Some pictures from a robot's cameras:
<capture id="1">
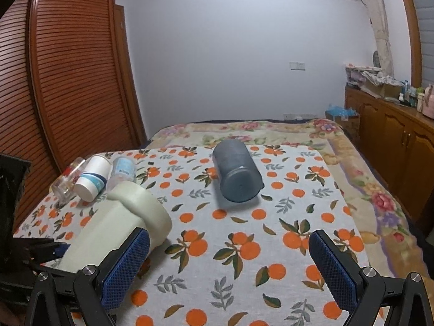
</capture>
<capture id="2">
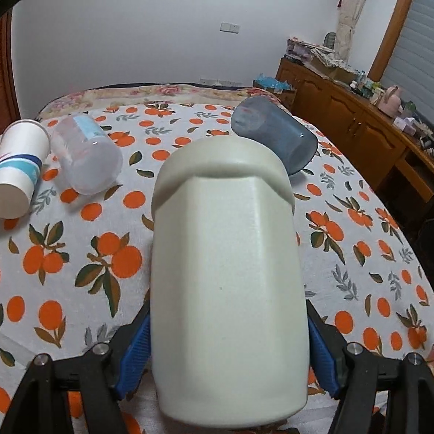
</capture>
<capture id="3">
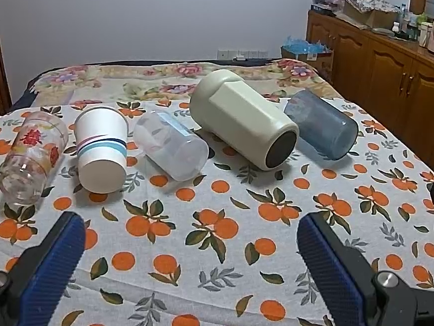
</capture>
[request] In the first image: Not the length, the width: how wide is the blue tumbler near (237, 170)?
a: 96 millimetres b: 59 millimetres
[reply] b
